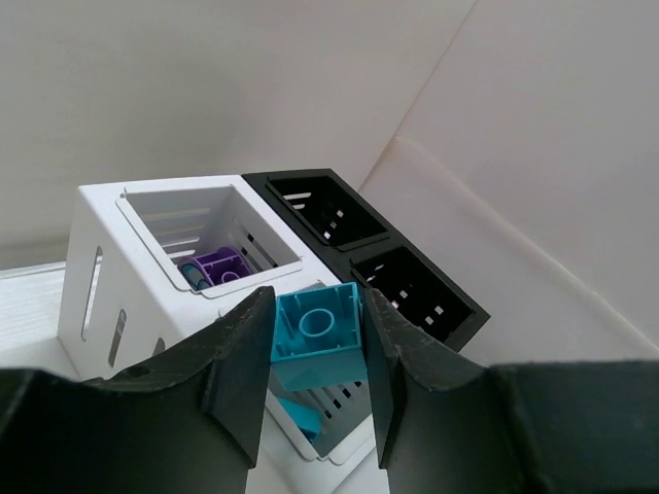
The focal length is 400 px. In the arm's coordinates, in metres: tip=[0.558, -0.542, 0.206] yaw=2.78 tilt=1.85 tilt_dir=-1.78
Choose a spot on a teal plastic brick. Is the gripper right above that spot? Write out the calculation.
Teal plastic brick: at (314, 329)
Going straight down, the gripper lands at: (312, 302)
Gap right in the image ~ 0.005 m
Gap up in the image ~ -0.005 m
Image right, in the arm's axes = (cos(yaw), sin(yaw)) = (cos(2.78), sin(2.78)) = (-0.935, 0.354)
Image up, in the arm's axes = (-sin(yaw), cos(yaw)) = (-0.354, -0.935)
Move = gap right * image right + gap up * image up = 0.005 * (-0.935, 0.354) + (-0.005) * (-0.354, -0.935) = (-0.003, 0.006) m
Target = tip + move = (0.558, -0.542) + (-0.003, 0.006) = (0.555, -0.536) m
Length of the move = sqrt((-0.003)**2 + 0.006**2) = 0.007 m
Lined up (within 0.02 m)? 0.007 < 0.02, so yes
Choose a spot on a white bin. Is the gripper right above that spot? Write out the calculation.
White bin: at (103, 288)
Going straight down, the gripper lands at: (312, 302)
Gap right in the image ~ -0.084 m
Gap up in the image ~ 0.047 m
Image right, in the arm's axes = (cos(yaw), sin(yaw)) = (cos(2.78), sin(2.78)) = (-0.935, 0.354)
Image up, in the arm's axes = (-sin(yaw), cos(yaw)) = (-0.354, -0.935)
Move = gap right * image right + gap up * image up = -0.084 * (-0.935, 0.354) + 0.047 * (-0.354, -0.935) = (0.062, -0.074) m
Target = tip + move = (0.558, -0.542) + (0.062, -0.074) = (0.620, -0.616) m
Length of the move = sqrt(0.062**2 + (-0.074)**2) = 0.097 m
Lined up (within 0.02 m)? 0.097 >= 0.02, so no
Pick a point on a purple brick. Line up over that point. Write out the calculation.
Purple brick: at (221, 265)
Going straight down, the gripper lands at: (312, 302)
Gap right in the image ~ -0.032 m
Gap up in the image ~ 0.100 m
Image right, in the arm's axes = (cos(yaw), sin(yaw)) = (cos(2.78), sin(2.78)) = (-0.935, 0.354)
Image up, in the arm's axes = (-sin(yaw), cos(yaw)) = (-0.354, -0.935)
Move = gap right * image right + gap up * image up = -0.032 * (-0.935, 0.354) + 0.100 * (-0.354, -0.935) = (-0.005, -0.105) m
Target = tip + move = (0.558, -0.542) + (-0.005, -0.105) = (0.553, -0.647) m
Length of the move = sqrt((-0.005)**2 + (-0.105)**2) = 0.105 m
Already lined up (within 0.02 m)? 0.105 >= 0.02, so no
